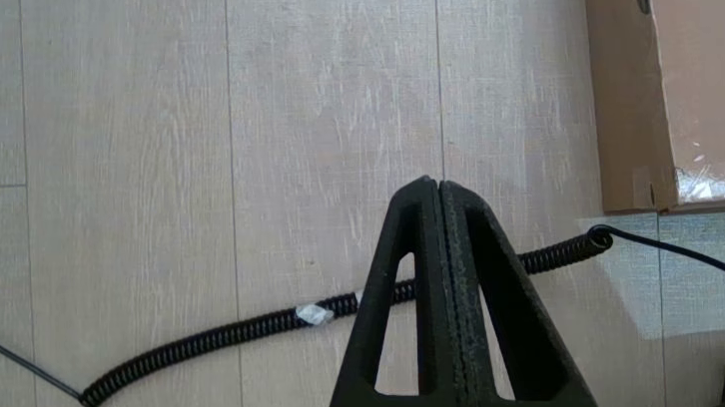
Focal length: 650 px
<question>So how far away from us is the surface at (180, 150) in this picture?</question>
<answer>Approximately 65.5 cm.</answer>
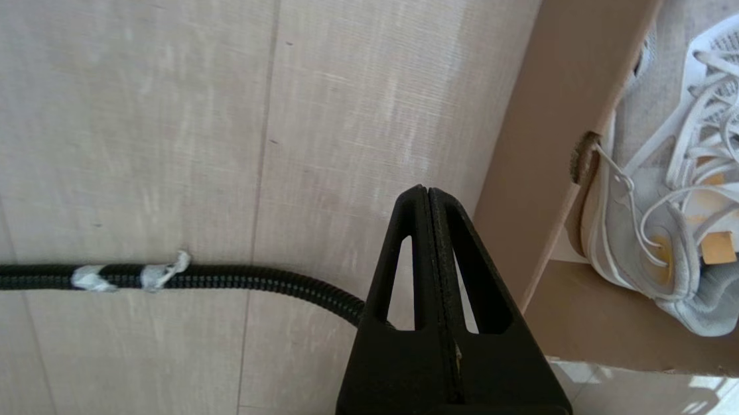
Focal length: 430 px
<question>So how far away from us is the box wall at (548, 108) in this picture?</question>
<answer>Approximately 26.6 cm.</answer>
